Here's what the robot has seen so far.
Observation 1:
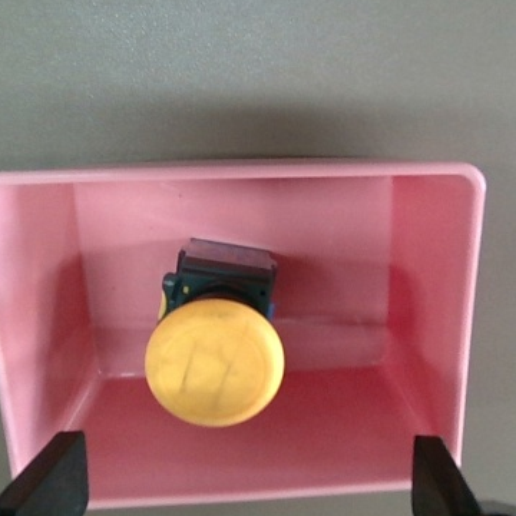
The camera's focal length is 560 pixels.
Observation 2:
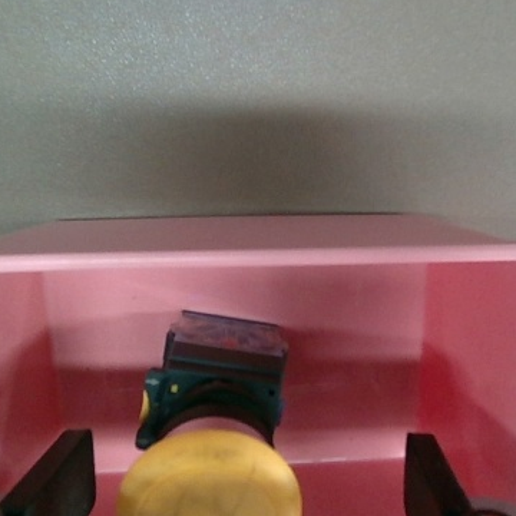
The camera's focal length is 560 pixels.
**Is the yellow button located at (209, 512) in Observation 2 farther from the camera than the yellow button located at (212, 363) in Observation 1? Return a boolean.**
false

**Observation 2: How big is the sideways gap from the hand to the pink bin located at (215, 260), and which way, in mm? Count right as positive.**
-5

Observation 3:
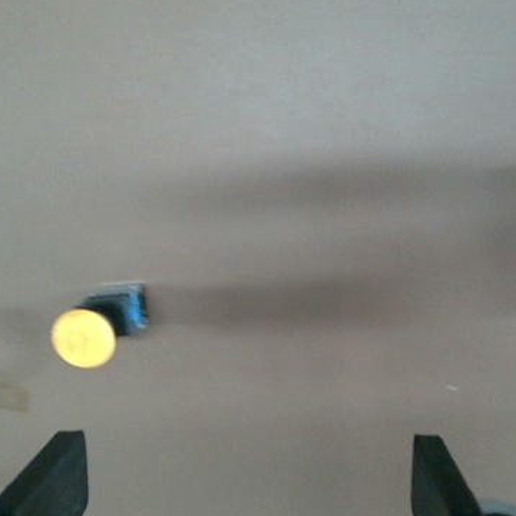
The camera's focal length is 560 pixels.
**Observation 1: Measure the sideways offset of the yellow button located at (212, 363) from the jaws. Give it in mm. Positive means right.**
-11

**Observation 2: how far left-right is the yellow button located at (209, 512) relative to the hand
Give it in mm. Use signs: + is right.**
-6

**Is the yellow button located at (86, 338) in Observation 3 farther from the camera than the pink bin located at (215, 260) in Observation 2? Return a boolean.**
true

